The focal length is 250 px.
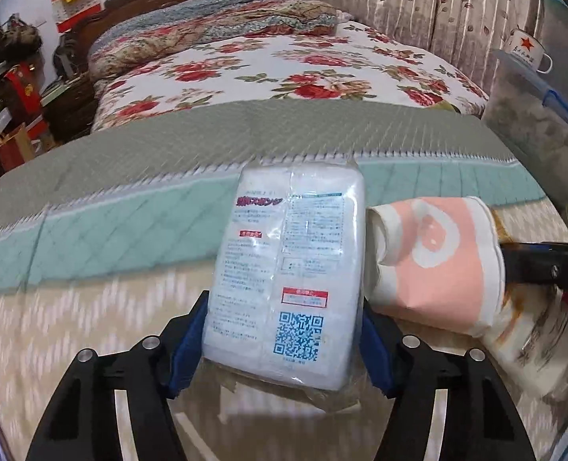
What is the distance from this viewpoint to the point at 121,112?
0.44 meters

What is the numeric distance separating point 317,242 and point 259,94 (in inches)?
18.02

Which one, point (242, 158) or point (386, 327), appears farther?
point (242, 158)

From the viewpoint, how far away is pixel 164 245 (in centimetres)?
14.8

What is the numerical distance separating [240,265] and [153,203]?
11.6 centimetres

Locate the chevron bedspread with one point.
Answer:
(70, 326)

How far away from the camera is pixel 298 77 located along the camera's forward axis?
1.717ft

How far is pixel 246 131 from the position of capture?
23.9 centimetres

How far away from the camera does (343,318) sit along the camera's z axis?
3.16 inches

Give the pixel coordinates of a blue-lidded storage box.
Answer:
[535,116]

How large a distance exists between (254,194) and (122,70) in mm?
1106

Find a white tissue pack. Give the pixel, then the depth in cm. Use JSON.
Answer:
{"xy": [288, 255], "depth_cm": 9.4}

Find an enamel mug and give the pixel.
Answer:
(527,50)

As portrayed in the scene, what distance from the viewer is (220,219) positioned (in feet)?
0.54

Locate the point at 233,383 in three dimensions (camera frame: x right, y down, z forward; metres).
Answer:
(-0.025, 0.075, 0.101)

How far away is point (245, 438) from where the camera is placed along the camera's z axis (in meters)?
0.08

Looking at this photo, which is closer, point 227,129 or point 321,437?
point 321,437

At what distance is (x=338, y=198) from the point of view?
0.323 feet

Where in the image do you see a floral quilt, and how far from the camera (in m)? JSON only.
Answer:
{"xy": [288, 68], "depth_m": 0.573}

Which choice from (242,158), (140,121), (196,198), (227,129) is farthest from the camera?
(140,121)

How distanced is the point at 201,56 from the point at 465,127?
0.88m

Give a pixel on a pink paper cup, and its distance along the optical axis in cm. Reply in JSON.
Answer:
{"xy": [435, 263], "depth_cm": 10.1}

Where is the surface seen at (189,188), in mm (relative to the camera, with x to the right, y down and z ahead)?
(-75, -34, 181)
